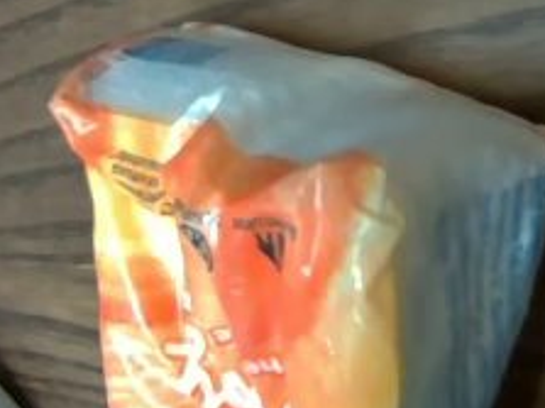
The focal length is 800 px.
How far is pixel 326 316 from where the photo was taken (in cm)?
6.6

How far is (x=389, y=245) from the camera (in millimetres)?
64

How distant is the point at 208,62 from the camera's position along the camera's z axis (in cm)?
9.1

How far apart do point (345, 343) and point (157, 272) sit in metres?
0.042

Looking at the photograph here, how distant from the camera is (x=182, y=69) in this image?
92 millimetres

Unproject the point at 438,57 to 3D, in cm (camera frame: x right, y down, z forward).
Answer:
(1.8, -1.6, 8.3)

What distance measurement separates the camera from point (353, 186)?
2.55 inches

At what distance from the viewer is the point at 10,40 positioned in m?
0.133

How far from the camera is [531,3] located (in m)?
0.075

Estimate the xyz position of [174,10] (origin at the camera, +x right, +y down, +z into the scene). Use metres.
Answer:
(-0.012, -0.025, 0.107)

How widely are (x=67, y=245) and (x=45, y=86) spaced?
0.027 m

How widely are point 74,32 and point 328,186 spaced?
0.228ft

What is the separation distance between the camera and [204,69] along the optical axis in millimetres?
90

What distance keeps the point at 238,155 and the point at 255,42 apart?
2.0 centimetres

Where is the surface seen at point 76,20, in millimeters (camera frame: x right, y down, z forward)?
(-27, -26, 121)

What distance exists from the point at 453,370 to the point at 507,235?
0.013 metres

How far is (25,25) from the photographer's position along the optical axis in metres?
0.129
